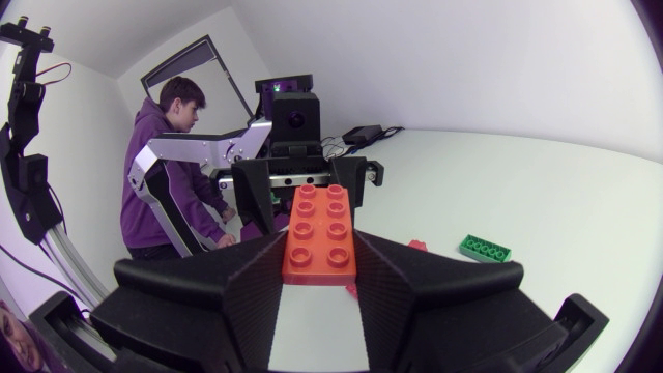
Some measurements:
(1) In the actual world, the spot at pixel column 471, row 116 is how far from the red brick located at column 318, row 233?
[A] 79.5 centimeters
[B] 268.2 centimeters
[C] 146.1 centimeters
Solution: [A] 79.5 centimeters
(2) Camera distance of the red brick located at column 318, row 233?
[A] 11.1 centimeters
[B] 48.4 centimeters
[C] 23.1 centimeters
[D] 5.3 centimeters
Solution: [A] 11.1 centimeters
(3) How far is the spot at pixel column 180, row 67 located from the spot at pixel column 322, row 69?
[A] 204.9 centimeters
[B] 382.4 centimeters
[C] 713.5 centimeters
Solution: [A] 204.9 centimeters
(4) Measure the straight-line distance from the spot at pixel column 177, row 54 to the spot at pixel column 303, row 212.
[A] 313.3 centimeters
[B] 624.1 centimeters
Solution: [A] 313.3 centimeters
